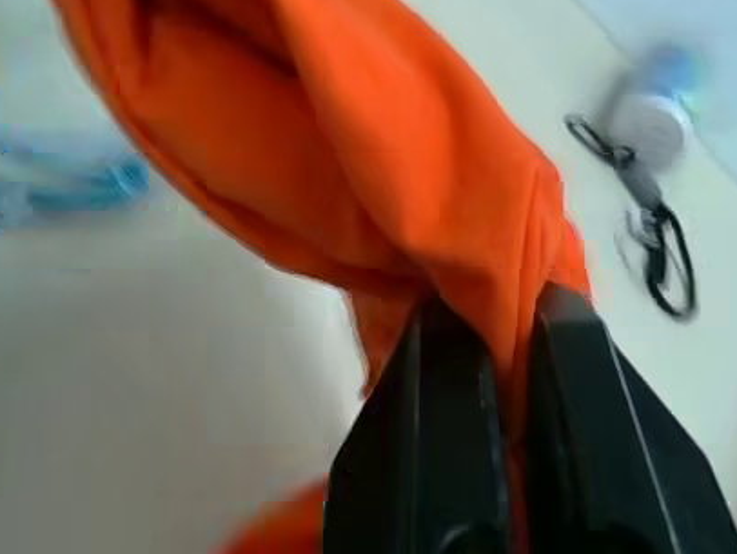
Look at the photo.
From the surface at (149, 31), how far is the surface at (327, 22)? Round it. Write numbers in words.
three centimetres
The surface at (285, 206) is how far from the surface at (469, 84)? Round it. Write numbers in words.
three centimetres
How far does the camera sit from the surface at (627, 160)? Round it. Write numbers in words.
fifty-one centimetres
